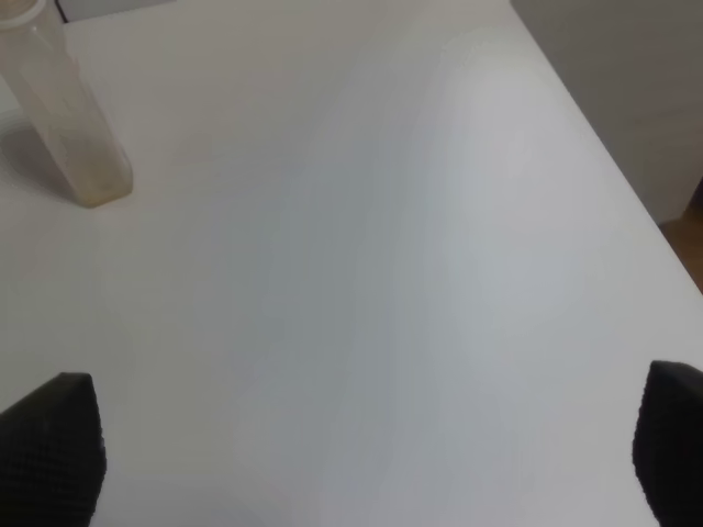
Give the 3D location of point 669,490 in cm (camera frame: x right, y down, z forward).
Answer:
(5.4, 3.7, 11.2)

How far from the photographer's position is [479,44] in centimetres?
56.8

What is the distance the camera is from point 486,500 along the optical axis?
330mm

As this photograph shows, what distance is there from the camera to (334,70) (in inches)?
22.12

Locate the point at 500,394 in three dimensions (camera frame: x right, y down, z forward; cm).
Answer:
(8.3, 7.0, 36.4)

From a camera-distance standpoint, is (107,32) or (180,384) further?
(107,32)

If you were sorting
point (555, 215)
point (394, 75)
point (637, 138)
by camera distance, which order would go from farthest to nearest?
point (637, 138) → point (394, 75) → point (555, 215)

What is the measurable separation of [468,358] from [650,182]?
0.863 meters

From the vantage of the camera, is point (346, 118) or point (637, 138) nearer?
point (346, 118)

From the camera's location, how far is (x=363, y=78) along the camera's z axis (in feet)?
1.812

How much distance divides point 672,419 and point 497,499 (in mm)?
237

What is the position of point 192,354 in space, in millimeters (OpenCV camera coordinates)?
(-93, 52, 396)

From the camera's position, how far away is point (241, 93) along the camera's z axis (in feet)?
1.809

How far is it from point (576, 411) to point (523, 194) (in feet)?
0.532

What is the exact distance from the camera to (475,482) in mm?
336

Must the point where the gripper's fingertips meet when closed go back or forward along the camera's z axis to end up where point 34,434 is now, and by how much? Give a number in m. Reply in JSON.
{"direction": "back", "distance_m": 0.025}

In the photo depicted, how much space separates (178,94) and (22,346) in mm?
250

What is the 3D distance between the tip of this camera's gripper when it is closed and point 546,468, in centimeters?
24.8

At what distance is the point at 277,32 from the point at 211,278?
0.281 metres

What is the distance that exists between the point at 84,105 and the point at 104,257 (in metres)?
0.100

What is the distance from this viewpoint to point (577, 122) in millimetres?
498

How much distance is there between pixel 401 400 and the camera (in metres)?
0.366

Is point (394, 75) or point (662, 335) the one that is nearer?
point (662, 335)

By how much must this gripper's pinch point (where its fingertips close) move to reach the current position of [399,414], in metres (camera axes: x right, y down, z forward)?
(0.023, 0.049, 0.242)

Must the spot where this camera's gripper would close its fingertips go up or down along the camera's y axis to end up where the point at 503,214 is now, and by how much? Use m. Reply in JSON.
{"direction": "up", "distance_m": 0.066}

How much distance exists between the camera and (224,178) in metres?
0.490

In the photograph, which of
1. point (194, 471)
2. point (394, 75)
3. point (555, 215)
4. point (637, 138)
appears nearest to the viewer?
point (194, 471)
